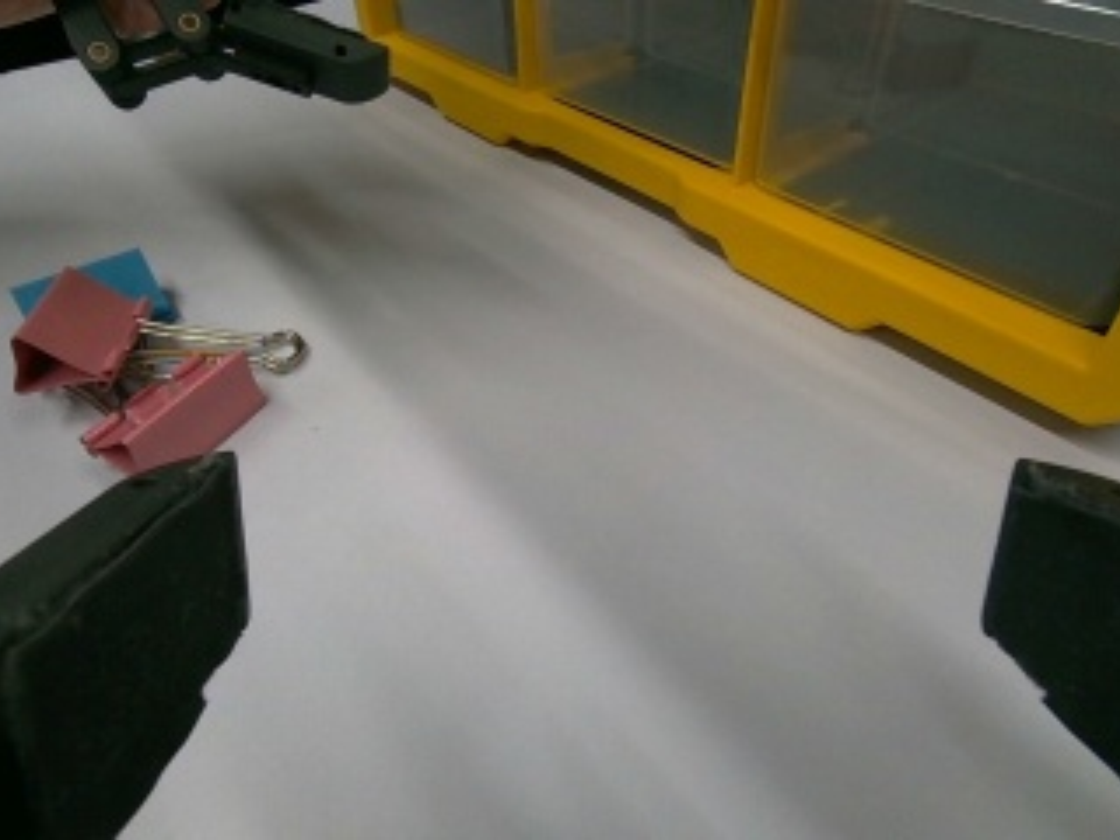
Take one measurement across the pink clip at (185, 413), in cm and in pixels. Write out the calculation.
True span ≈ 4.3 cm
Endpoints: (114, 463), (249, 369)
Span in pixels = √((249 − 114)² + (463 − 369)²) = 165 px
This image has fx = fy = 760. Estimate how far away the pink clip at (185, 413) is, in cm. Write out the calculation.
Distance = focal length × true span ÷ span in pixels = 760 × 4.3 ÷ 165 = 19.8 cm
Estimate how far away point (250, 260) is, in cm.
28.8
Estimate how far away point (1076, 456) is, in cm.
19.0
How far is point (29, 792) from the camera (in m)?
0.06
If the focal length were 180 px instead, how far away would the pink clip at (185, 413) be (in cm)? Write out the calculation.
Distance = focal length × true span ÷ span in pixels = 180 × 4.3 ÷ 165 = 4.7 cm
